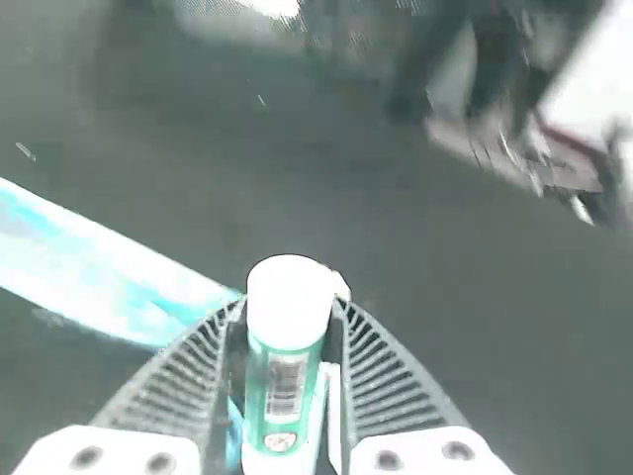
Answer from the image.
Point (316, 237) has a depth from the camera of 0.384 metres.
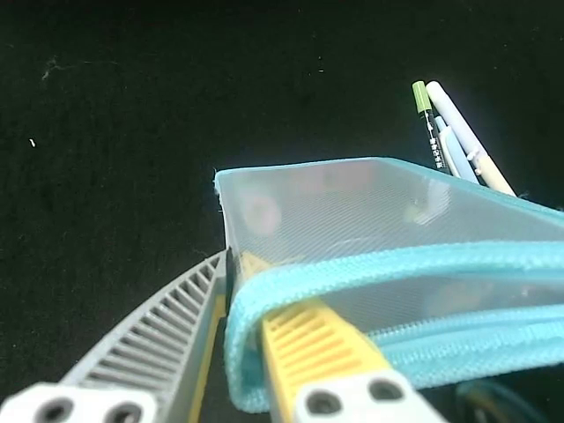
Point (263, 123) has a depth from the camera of 0.341 metres.
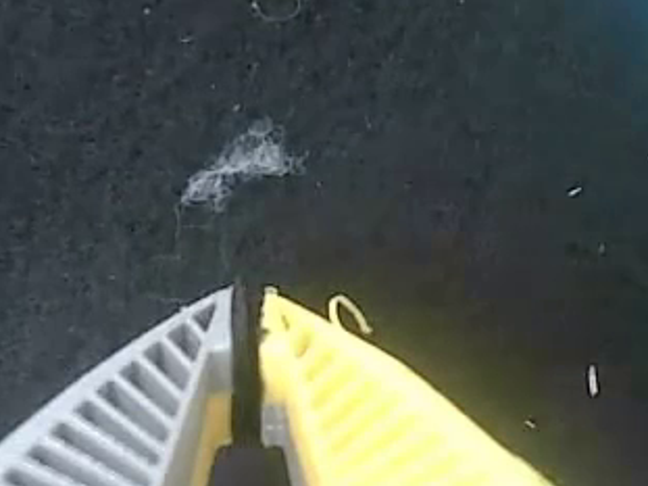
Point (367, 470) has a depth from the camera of 0.106 metres.
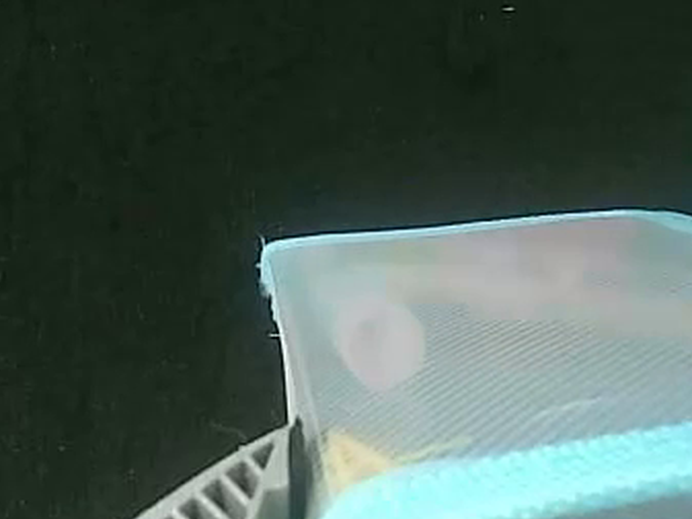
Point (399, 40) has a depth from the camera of 0.328 metres.
